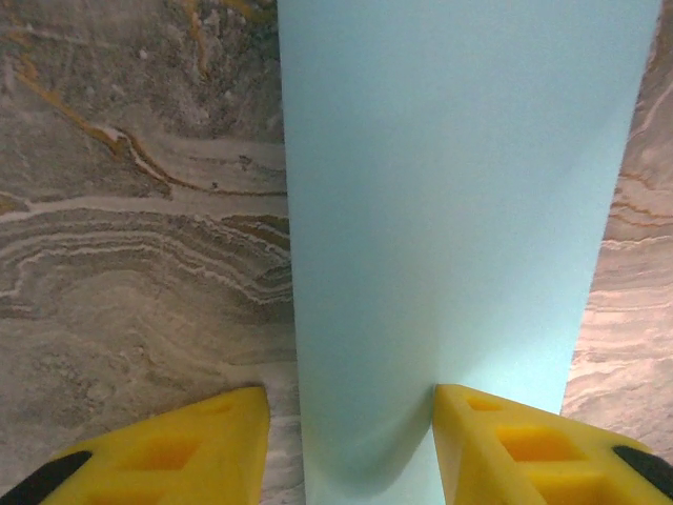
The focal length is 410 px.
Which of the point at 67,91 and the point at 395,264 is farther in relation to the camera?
the point at 395,264

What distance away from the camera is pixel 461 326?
99mm

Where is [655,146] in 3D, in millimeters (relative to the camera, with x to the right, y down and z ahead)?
(84, -29, 110)

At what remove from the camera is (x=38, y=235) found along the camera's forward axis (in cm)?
6.6

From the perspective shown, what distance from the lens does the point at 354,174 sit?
0.078 metres

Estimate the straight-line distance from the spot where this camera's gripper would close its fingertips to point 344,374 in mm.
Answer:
8

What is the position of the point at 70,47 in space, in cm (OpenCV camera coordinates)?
(-3.9, -3.0, 5.9)

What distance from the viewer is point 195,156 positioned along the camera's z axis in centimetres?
7.0

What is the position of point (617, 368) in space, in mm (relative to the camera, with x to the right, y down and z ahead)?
(95, 40, 141)

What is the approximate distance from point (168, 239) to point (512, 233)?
0.075m

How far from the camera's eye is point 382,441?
10.0 cm

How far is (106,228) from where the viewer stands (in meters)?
0.069

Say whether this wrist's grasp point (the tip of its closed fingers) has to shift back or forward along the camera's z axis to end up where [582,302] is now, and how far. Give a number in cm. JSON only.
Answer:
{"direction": "forward", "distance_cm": 2.6}

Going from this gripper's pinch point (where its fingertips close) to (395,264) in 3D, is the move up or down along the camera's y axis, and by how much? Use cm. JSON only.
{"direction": "up", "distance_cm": 3.3}

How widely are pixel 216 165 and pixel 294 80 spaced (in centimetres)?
2.0

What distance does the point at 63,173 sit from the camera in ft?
0.211

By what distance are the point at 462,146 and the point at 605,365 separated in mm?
102

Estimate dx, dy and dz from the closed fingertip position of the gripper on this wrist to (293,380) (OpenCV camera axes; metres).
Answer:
(-0.012, -0.006, 0.001)

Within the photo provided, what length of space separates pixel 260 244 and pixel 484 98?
5.4 cm

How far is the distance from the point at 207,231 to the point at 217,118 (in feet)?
0.066

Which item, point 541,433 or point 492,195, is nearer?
point 541,433

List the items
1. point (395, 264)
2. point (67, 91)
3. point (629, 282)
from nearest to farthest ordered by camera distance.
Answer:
point (67, 91) → point (395, 264) → point (629, 282)

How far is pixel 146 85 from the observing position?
64 mm

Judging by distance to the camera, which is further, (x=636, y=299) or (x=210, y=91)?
(x=636, y=299)

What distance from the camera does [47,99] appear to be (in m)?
0.060

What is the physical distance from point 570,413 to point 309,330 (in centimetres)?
10.7

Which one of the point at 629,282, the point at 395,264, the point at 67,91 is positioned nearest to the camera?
the point at 67,91
